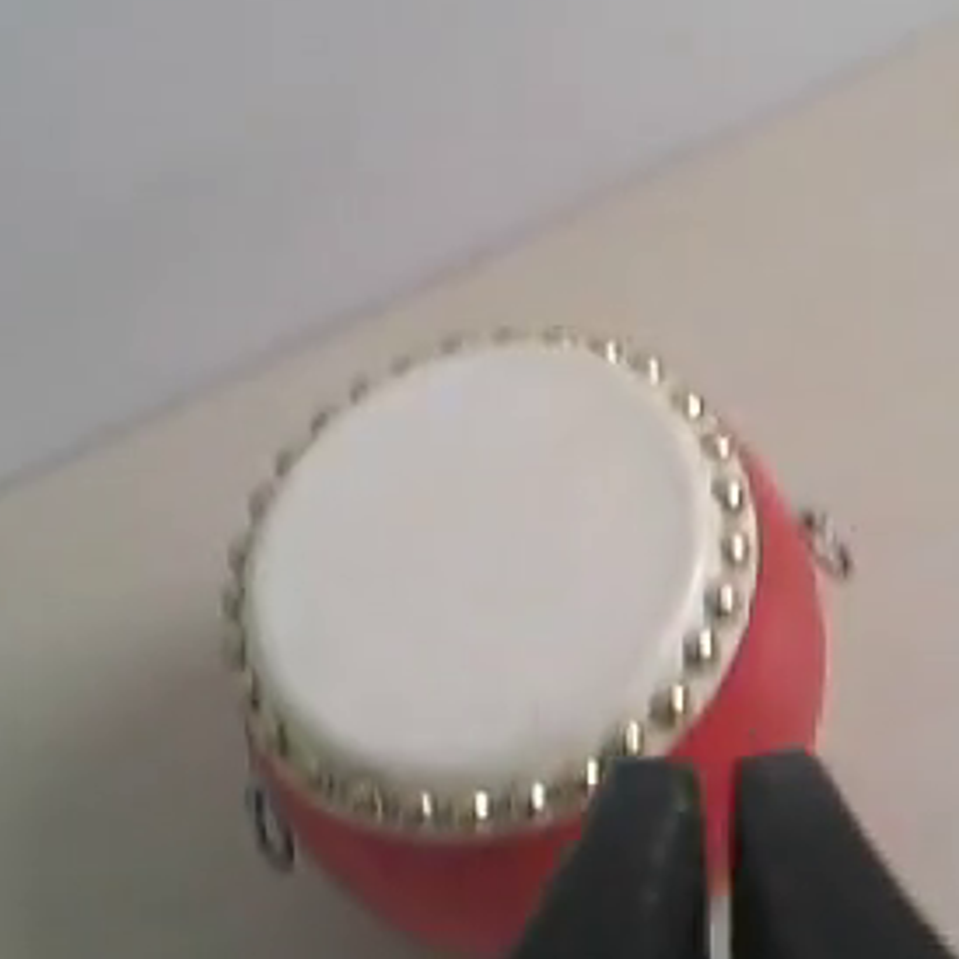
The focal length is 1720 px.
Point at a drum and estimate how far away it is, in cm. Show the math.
Position in the image: (519, 572)
Edge pixels: (347, 883), (693, 391)
Size in pixels = sqrt((693 - 347)^2 + (883 - 391)^2) = 601 px
Real size: about 13.4 cm
Depth = focal length * real size / size in pixels = 1720 * 13.4 / 601 = 38.3 cm
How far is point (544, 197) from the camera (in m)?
0.56
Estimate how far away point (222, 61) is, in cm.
46.6
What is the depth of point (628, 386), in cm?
39.5
